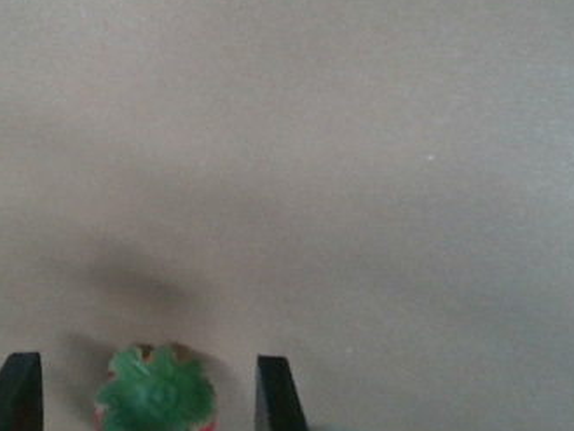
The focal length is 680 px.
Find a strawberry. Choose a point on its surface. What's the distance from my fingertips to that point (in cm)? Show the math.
Where the fingertips would meet: pixel (151, 391), depth: about 16.4 cm
Strawberry: pixel (154, 409), depth: about 16.1 cm
Ahead = object depth - fingertip depth = 16.1 - 16.4 = -0.3 cm
Right of the fingertips: about 0.1 cm
Down from the fingertips: about 0.3 cm
Total distance = sqrt(ahead^2 + right^2 + down^2) = sqrt((-0.3)^2 + 0.1^2 + 0.3^2) = 0.4 cm
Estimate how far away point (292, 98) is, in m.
0.172
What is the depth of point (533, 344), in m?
0.179
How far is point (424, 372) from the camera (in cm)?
18.1
